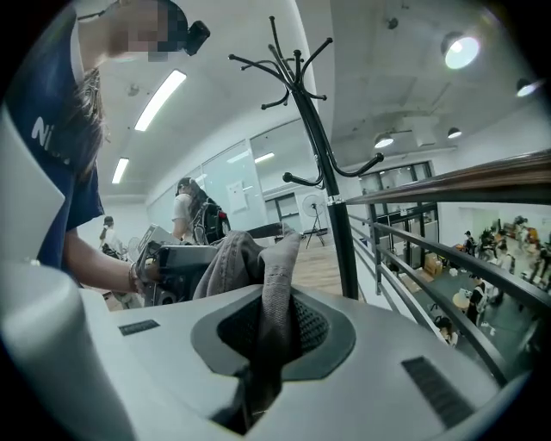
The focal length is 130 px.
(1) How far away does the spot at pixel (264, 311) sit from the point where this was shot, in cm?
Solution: 8 centimeters
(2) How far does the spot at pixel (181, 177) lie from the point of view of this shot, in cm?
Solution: 251 centimeters
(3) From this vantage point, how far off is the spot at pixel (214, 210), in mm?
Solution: 1178 millimeters
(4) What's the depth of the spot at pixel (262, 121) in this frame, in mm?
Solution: 1779 millimeters
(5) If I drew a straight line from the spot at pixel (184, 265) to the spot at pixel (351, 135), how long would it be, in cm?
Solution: 505 centimeters
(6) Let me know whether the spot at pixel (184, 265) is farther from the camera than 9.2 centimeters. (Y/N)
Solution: Y
